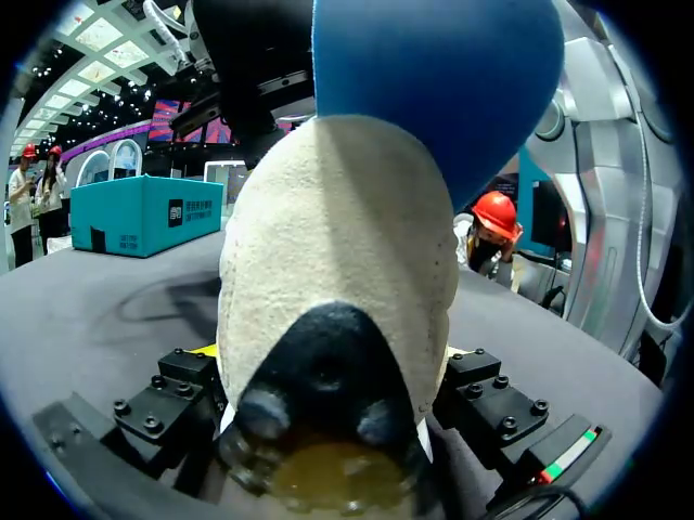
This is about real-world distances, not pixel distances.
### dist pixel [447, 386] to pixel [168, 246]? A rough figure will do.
roughly 48 cm

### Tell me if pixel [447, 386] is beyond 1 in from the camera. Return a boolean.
True

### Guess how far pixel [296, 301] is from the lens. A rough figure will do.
I'd estimate 5 cm.

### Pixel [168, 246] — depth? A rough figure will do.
Somewhere near 36 cm.

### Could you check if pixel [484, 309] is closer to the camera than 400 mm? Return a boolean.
True

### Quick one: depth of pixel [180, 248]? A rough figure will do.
Roughly 38 cm from the viewpoint.

